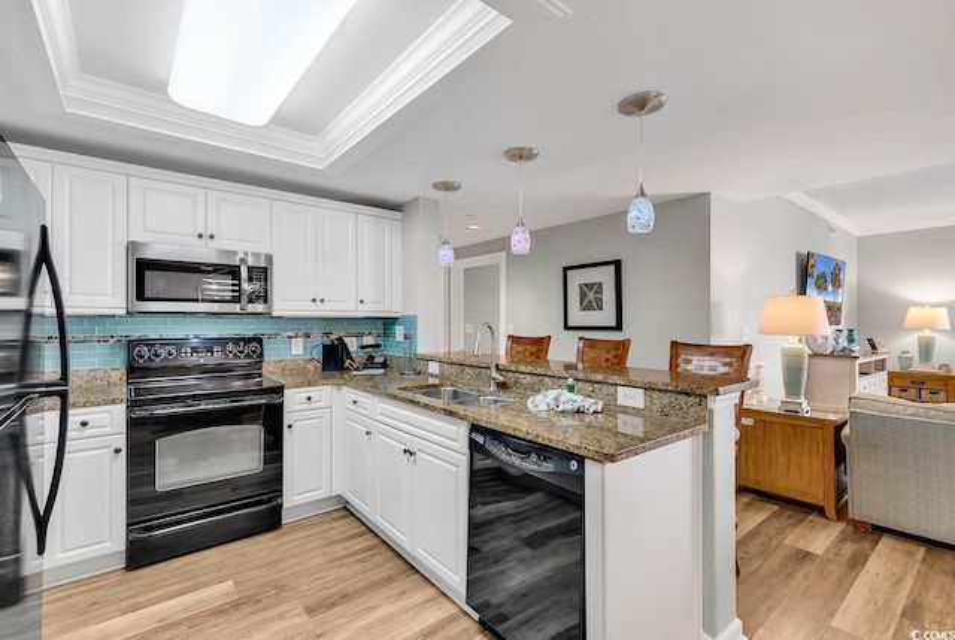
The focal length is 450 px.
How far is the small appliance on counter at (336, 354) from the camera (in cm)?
351.6
